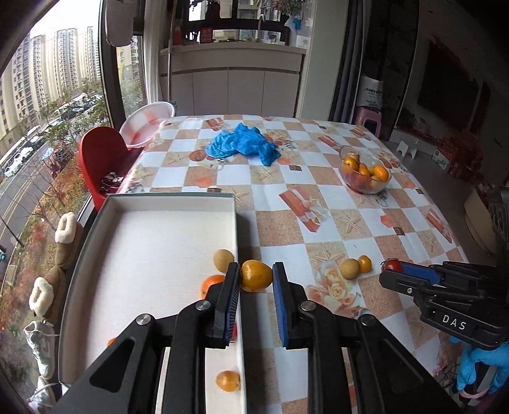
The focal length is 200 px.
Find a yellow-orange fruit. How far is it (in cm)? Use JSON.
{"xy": [256, 276], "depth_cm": 10.9}
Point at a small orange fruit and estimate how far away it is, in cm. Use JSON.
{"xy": [227, 381], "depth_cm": 13.1}
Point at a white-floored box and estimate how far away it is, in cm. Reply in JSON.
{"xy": [159, 242], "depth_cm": 24.3}
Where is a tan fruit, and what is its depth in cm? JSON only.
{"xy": [223, 260], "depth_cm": 21.6}
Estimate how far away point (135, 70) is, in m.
1.04
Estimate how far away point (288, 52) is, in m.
1.10
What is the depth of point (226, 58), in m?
1.10
